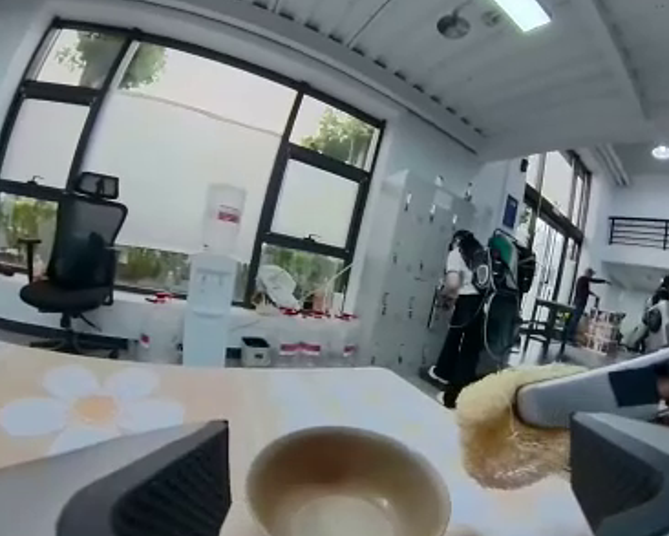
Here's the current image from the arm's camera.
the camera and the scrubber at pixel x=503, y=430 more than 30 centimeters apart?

No.

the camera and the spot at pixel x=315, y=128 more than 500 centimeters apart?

No.

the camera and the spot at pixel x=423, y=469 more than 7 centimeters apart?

Yes.

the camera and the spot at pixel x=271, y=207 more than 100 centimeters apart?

Yes.

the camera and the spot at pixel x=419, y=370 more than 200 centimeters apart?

Yes.

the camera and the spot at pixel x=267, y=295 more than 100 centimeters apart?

Yes.

